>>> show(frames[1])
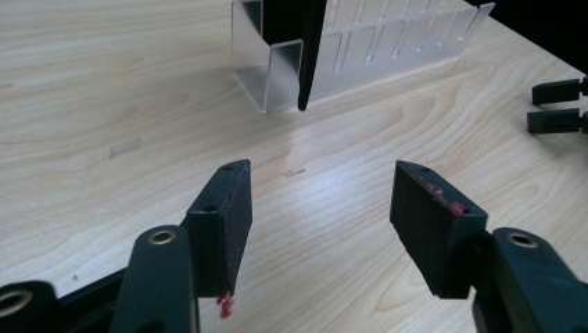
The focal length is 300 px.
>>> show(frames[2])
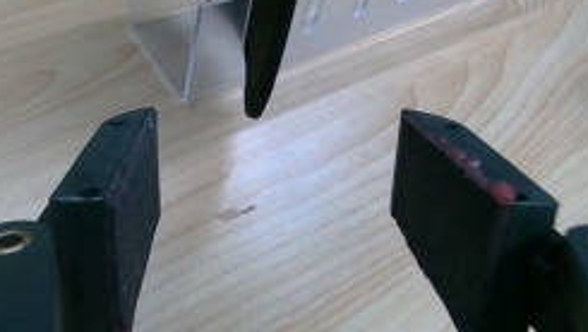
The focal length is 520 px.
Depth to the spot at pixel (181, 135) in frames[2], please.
That's 0.254 m.
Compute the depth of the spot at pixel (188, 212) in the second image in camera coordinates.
0.233 m from the camera.
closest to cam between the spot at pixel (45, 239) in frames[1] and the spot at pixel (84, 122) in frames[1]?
The spot at pixel (45, 239) in frames[1], by the look of it.
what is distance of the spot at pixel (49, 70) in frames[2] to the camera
About 0.252 m from the camera.
